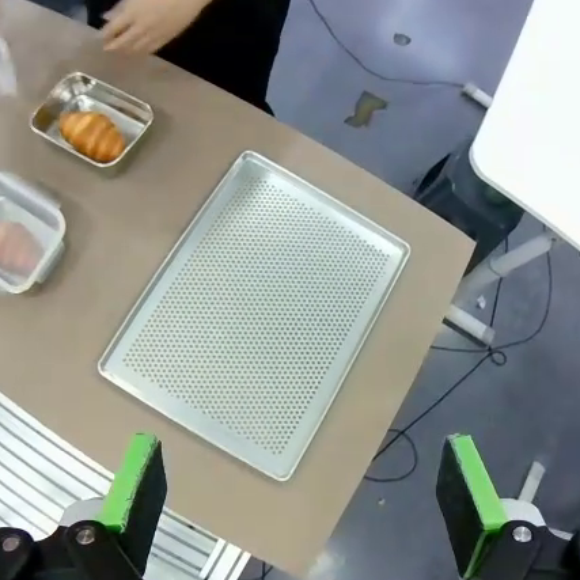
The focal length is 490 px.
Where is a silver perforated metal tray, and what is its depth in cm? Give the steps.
Location: (239, 340)
Endpoints: (189, 428), (329, 195)
Size in pixels = √((329 - 189)² + (428 - 195)²) = 272 px
Actual size ≈ 40.6 cm
Depth = focal length × actual size / size in pixels = 490 × 40.6 / 272 = 73.1 cm
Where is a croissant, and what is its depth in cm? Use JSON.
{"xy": [86, 129], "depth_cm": 66.5}
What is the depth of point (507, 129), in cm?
85.9
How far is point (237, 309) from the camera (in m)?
0.697
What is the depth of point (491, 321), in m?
1.724
